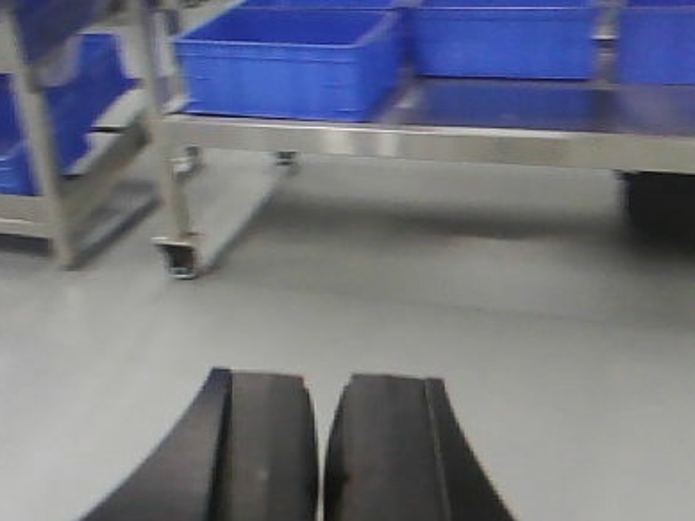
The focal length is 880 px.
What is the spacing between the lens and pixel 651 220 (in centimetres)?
210.5

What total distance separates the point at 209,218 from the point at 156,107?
477 mm

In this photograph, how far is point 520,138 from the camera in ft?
5.574

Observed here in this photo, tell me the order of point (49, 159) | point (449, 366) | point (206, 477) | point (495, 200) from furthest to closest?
point (495, 200)
point (49, 159)
point (449, 366)
point (206, 477)

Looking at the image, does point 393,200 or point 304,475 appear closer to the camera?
point 304,475

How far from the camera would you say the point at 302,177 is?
8.200 ft

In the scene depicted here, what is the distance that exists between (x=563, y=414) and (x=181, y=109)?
101.9 centimetres

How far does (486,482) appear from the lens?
0.351ft

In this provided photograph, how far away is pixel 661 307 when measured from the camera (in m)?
1.820

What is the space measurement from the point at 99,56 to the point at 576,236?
1.324 m

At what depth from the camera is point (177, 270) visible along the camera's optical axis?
2011 millimetres

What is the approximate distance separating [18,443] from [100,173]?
0.867 meters

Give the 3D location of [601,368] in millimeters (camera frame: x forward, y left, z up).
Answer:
(1646, -460, -196)

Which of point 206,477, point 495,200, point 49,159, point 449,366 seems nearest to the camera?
point 206,477

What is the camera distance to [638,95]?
1.848 meters

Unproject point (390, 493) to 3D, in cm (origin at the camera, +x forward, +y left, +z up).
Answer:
(10.1, -0.5, -2.6)

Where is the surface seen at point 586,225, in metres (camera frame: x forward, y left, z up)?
(2.153, -0.572, 0.084)

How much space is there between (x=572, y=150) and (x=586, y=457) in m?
0.580

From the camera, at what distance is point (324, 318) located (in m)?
1.834

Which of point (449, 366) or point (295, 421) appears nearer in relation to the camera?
point (295, 421)

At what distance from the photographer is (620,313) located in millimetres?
1805

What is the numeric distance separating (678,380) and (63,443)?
1076 millimetres

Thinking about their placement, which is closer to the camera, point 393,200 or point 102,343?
point 102,343
